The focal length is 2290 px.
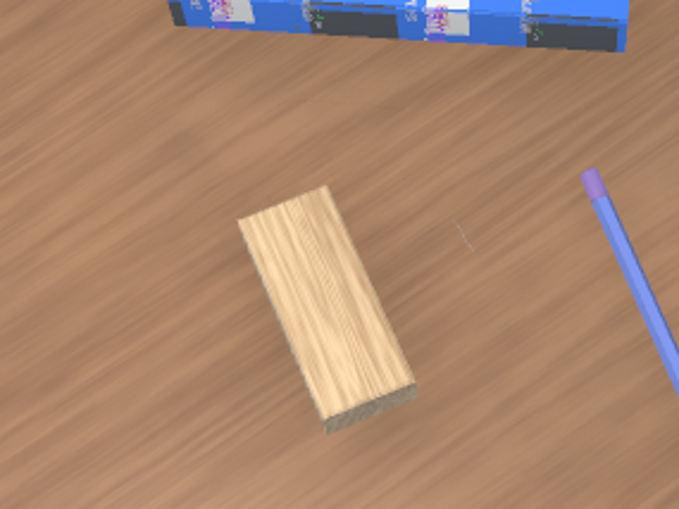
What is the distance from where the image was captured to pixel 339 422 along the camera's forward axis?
94.1 cm

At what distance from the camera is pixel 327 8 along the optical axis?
1.001 metres

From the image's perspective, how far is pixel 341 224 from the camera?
96.3 centimetres

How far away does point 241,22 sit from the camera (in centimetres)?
102.2

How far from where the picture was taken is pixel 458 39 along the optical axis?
1.014 m

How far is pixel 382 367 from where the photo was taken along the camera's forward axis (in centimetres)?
93.6

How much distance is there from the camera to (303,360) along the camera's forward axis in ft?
3.085

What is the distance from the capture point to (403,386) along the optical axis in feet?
3.063
